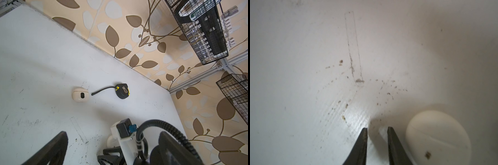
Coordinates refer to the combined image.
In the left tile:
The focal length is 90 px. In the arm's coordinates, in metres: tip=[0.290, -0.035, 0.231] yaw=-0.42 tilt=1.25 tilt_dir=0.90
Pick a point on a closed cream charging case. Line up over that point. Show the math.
Closed cream charging case: pixel (80, 95)
Going straight down, the gripper lands at: (59, 156)
Error right in the image: about 0.007 m
Error up in the image: about 0.153 m
Image right, in the arm's axes = (cos(yaw), sin(yaw)) = (cos(-0.42), sin(-0.42)) = (0.913, -0.408)
Image up, in the arm's axes = (-sin(yaw), cos(yaw)) = (0.408, 0.913)
Move = error right * image right + error up * image up = 0.007 * (0.913, -0.408) + 0.153 * (0.408, 0.913) = (0.069, 0.137) m
Goal = tip + move = (0.290, -0.035) + (0.069, 0.137) = (0.359, 0.102) m
Distance to move = sqrt(0.069^2 + 0.137^2) = 0.153 m
Lined up before moving (within 0.02 m)? 0.153 >= 0.02, so no
